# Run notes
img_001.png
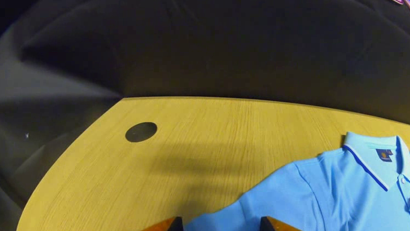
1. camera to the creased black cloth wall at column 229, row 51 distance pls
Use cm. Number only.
24.4
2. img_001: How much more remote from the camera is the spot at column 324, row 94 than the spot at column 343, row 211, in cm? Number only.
15.3
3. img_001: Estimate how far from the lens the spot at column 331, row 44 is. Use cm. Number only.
18.8
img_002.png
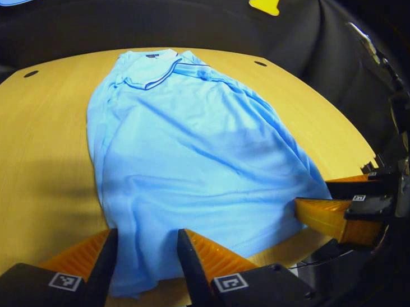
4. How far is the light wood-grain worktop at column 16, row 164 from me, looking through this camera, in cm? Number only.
13.2
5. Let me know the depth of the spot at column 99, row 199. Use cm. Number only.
14.3
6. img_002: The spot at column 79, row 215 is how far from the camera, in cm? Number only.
12.6
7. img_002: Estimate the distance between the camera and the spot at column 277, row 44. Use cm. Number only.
67.5
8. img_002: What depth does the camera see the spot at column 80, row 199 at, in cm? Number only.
13.6
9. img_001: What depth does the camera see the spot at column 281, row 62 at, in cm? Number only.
24.0
